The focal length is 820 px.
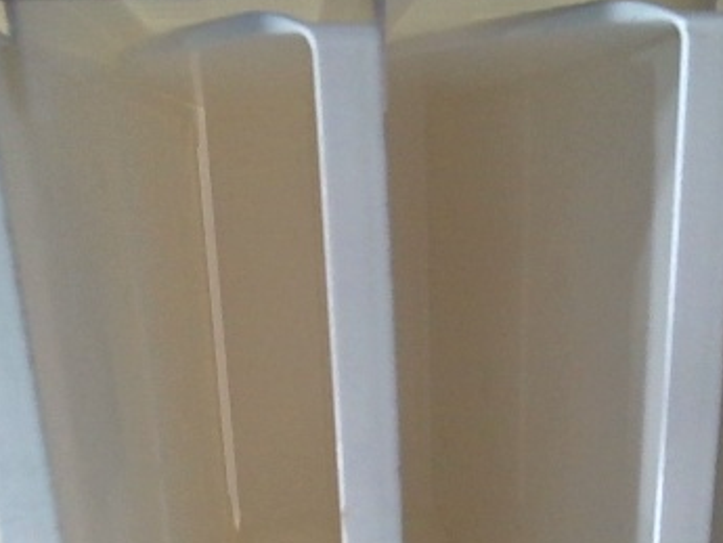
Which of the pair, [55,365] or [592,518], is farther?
[592,518]

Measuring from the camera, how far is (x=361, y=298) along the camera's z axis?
0.143 metres

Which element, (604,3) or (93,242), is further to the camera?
(93,242)

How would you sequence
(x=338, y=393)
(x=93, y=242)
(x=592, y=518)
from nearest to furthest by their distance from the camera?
(x=338, y=393) < (x=93, y=242) < (x=592, y=518)

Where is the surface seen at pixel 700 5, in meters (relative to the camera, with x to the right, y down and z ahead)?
(0.061, -0.048, 0.149)

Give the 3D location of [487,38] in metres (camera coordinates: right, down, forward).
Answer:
(0.025, -0.046, 0.166)

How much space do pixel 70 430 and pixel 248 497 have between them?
35.0cm

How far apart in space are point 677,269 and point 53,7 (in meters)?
0.121

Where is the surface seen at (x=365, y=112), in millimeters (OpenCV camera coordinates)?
(1, -26, 141)

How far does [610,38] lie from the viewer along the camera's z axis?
168 mm

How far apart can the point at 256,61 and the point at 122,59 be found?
31 mm

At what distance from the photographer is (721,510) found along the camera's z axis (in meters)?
0.261

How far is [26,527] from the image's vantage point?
0.152m

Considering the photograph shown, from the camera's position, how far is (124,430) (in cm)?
20.1

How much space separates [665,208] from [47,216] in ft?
0.396

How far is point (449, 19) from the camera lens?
0.513ft

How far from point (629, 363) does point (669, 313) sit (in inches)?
1.11

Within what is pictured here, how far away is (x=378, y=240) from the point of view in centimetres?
14.2

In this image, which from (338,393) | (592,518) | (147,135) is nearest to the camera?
(338,393)

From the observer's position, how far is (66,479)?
0.522 feet

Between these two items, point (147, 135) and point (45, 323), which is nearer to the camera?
point (45, 323)

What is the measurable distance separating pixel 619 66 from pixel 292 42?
0.079 meters

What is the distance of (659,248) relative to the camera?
16.2 cm
